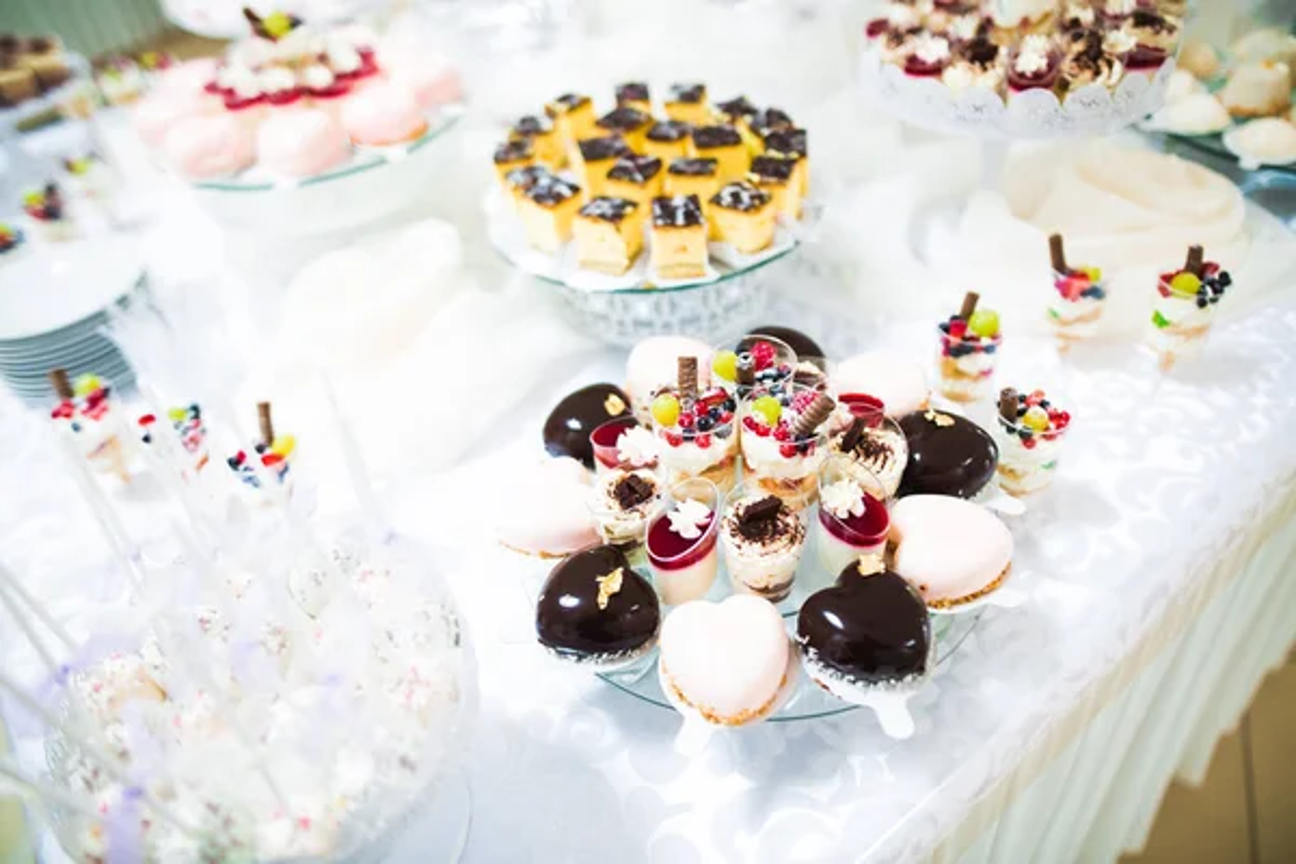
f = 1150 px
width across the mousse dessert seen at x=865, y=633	0.073 meters
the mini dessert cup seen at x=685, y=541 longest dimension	0.074 meters
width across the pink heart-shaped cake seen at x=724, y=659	0.068 meters
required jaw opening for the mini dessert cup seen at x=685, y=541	0.040 meters
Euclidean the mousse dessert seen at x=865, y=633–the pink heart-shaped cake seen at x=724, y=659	0.074 meters
